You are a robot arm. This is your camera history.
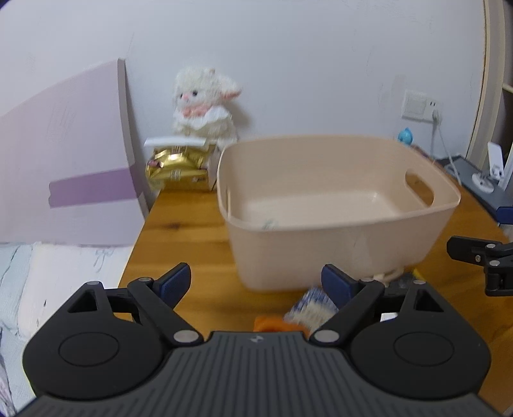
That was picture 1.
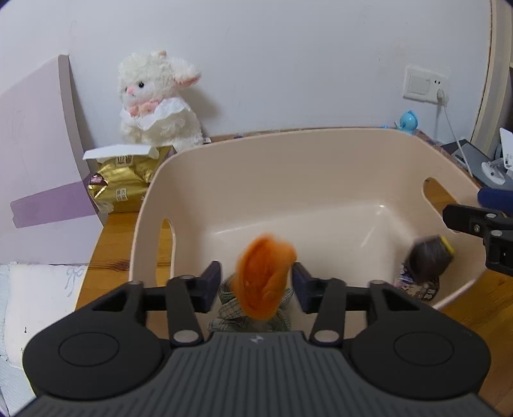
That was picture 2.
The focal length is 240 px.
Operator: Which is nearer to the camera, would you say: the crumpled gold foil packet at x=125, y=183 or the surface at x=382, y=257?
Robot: The surface at x=382, y=257
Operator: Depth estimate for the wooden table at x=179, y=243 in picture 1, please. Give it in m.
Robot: 0.350 m
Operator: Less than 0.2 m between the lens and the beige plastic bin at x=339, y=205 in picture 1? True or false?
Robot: False
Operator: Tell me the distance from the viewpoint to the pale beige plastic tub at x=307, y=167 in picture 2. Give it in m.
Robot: 0.270 m
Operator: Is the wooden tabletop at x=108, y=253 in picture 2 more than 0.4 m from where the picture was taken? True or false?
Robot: False
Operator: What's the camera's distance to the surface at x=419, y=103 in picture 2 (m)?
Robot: 0.502 m
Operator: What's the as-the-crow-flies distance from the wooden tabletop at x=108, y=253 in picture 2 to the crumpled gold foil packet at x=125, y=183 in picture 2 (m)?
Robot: 0.108 m
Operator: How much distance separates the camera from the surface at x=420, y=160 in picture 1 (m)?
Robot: 0.303 m
